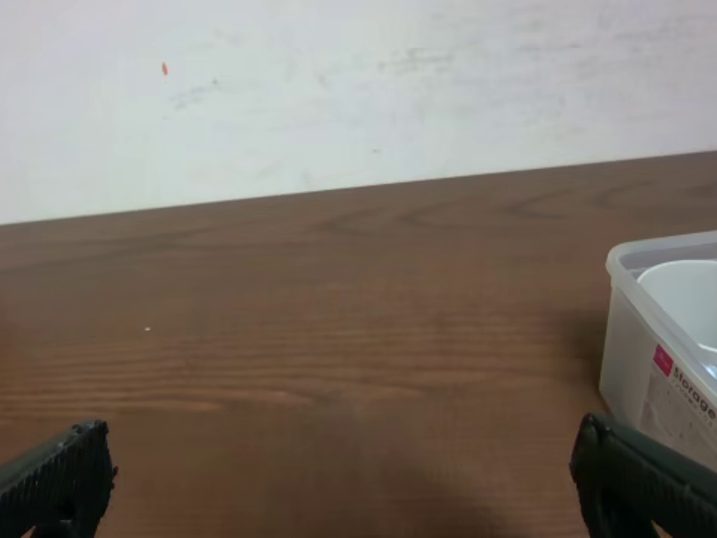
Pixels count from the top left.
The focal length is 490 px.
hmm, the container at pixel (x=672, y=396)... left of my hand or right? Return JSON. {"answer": "right"}
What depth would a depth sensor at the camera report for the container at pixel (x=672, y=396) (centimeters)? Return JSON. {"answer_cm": 21.2}
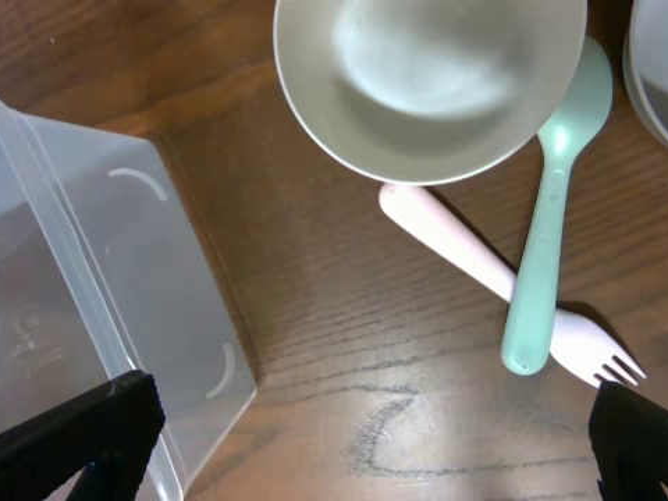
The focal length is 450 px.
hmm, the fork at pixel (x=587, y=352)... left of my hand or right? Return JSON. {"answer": "right"}
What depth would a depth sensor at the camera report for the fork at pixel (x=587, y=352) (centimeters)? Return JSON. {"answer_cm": 21.7}
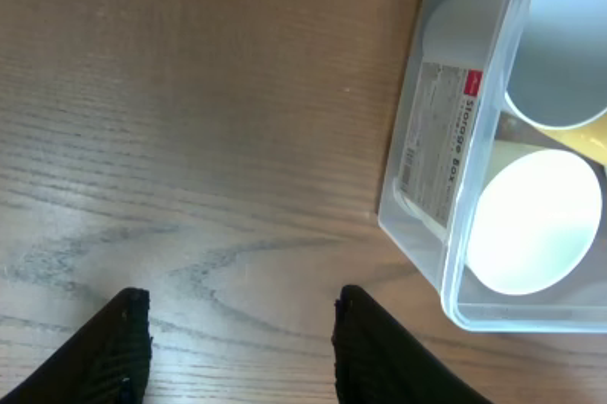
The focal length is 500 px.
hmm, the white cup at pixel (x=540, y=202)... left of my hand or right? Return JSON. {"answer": "right"}
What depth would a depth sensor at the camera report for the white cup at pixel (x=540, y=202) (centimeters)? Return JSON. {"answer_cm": 24.2}
